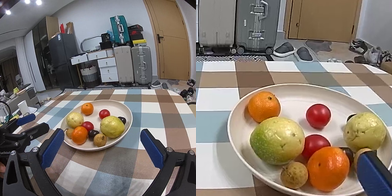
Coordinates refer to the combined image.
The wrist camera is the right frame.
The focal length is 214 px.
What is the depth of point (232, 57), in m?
1.801
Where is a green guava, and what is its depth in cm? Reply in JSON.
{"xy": [277, 140], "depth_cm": 18.5}
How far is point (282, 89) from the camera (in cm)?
31.3
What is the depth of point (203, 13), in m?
1.680
